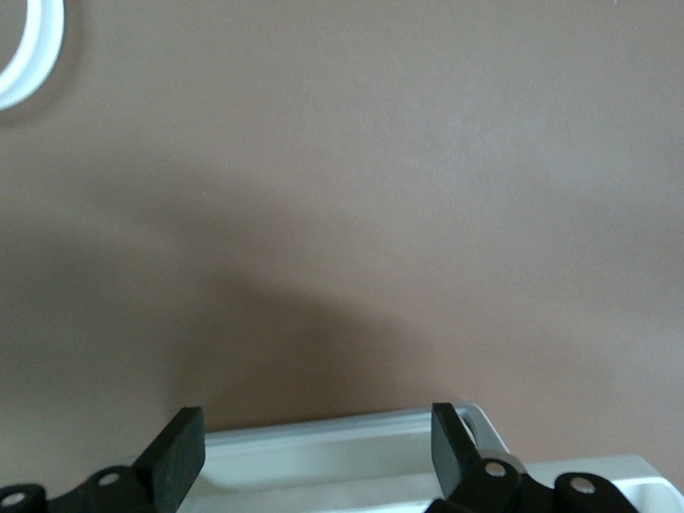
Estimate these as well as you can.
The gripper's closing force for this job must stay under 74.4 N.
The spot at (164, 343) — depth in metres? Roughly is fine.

Around 0.35 m.

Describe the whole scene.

A plain beige-brown surface fills most of the view, with a soft dark shadow across its lower left. Part of a white curved piece shows in the top left corner. At the bottom, two black gripper fingers appear in front of a white, tray-like object with raised edges.

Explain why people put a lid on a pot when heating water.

A lid traps heat and steam, so the water boils sooner.

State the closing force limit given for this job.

The closing force must stay under 74.4 N.

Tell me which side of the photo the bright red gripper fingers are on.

The fingers are black, not red; they're at the bottom.

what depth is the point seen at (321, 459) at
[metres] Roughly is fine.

It's about 0.35 m away.

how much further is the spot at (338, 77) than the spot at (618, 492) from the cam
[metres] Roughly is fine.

The spot at (338, 77) is farther by 0.21 m.

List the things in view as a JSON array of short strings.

["white curved piece", "white tray-like object", "black gripper fingers", "beige-brown surface"]

